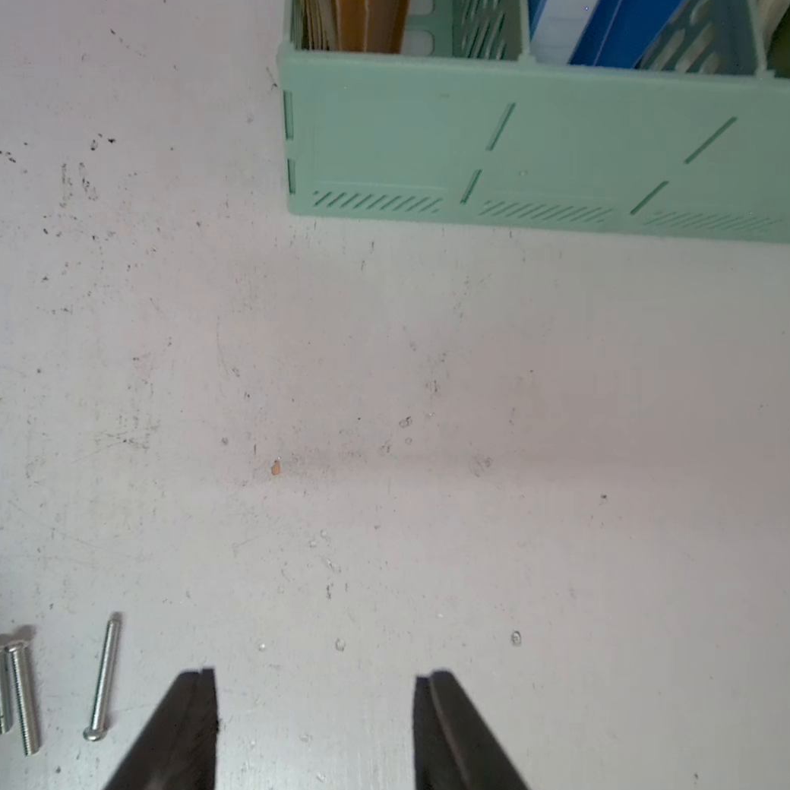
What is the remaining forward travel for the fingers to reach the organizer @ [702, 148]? 16.0 cm.
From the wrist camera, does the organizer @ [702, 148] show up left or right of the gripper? Right.
